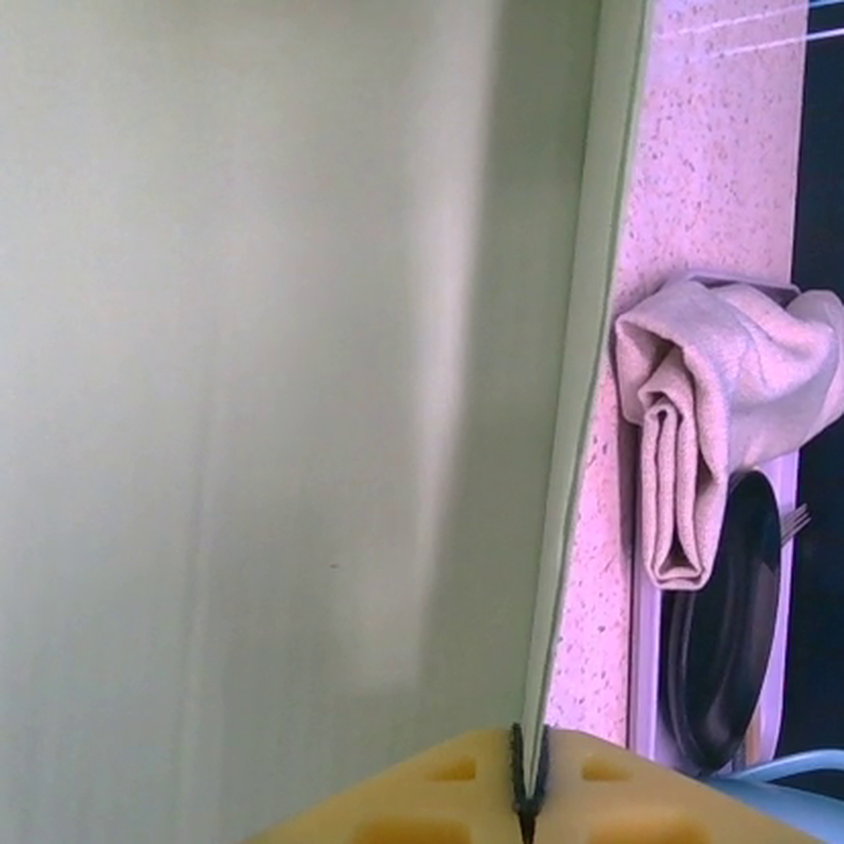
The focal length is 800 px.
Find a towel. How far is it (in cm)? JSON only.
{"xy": [732, 378], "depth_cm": 28.2}
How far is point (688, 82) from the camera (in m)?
0.333
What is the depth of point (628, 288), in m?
0.305
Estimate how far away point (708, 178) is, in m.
0.365
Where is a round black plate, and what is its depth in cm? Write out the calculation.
Location: (720, 626)
Endpoints: (700, 769), (734, 479)
Size in the image = √((734 − 700)² + (769 − 479)²) = 292 px
Actual size ≈ 13.7 cm
Distance = focal length × actual size / size in the image = 800 × 13.7 / 292 = 37.5 cm
